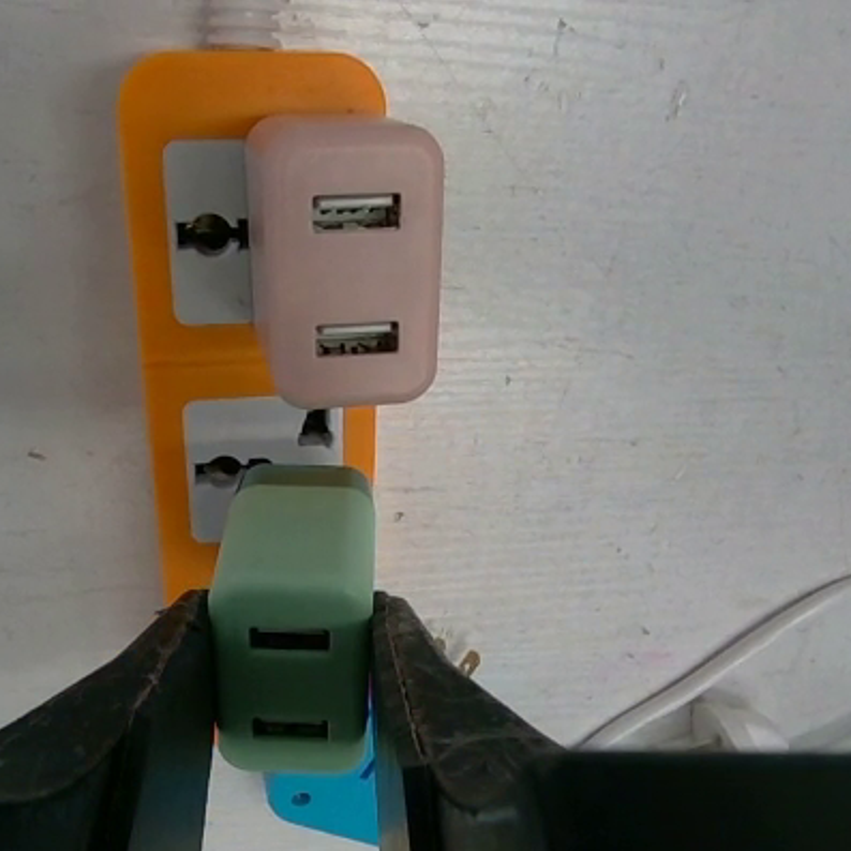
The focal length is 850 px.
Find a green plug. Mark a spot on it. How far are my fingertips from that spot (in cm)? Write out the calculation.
Where the fingertips would meet: pixel (296, 615), depth ≈ 14.9 cm
Green plug: pixel (296, 549), depth ≈ 13.6 cm
Forward = object depth − fingertip depth = 13.6 − 14.9 = -1.3 cm
Right of the fingertips ≈ 0.1 cm
Down from the fingertips ≈ -1.2 cm
Straight-line distance = √(forward² + right² + down²) = √((-1.3)² + 0.1² + (-1.2)²) = 1.8 cm
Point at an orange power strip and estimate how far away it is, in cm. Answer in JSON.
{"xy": [183, 95], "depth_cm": 14.6}
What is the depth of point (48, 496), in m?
0.21
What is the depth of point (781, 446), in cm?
24.0
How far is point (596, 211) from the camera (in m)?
0.20
